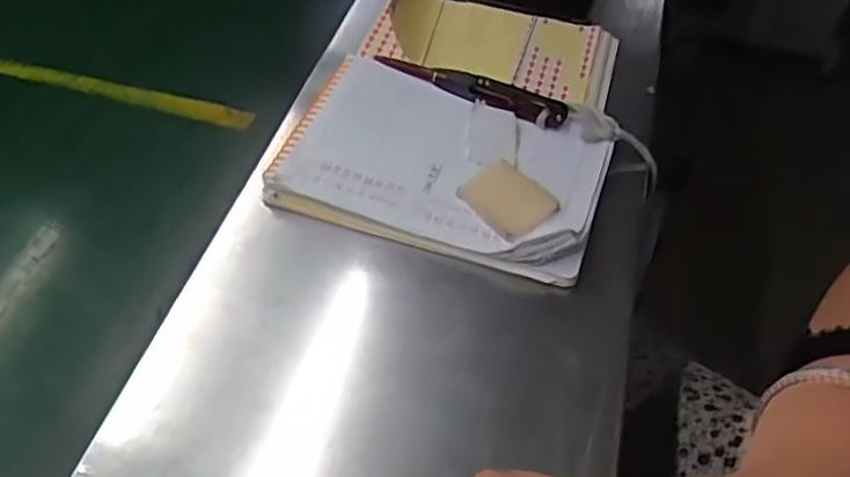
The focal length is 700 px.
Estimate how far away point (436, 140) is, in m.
0.472
